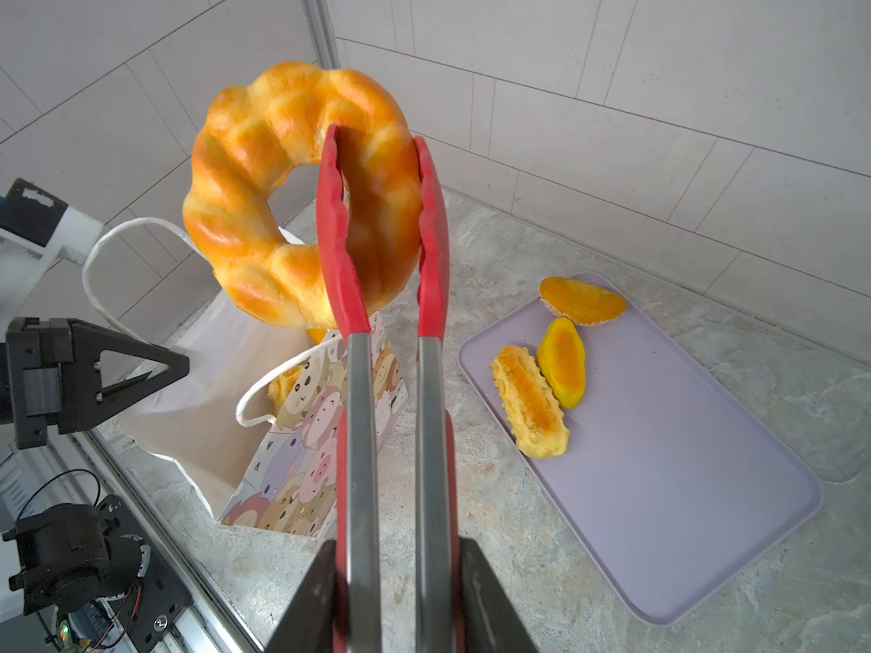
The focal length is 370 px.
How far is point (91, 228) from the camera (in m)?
0.266
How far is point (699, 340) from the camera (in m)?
0.520
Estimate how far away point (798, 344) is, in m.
0.500
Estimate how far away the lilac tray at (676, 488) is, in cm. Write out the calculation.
Physical size ≈ 26.8 cm
Opposite edges: (567, 520), (731, 394)
Size in the image = sqrt((731 - 567)^2 + (520 - 394)^2) = 207 px
Depth = focal length * physical size / size in the image = 370 * 26.8 / 207 = 47.9 cm
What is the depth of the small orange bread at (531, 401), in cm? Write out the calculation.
Physical size ≈ 6.3 cm
Opposite edges: (505, 411), (552, 394)
Size in the image = sqrt((552 - 505)^2 + (411 - 394)^2) = 50 px
Depth = focal length * physical size / size in the image = 370 * 6.3 / 50 = 46.6 cm
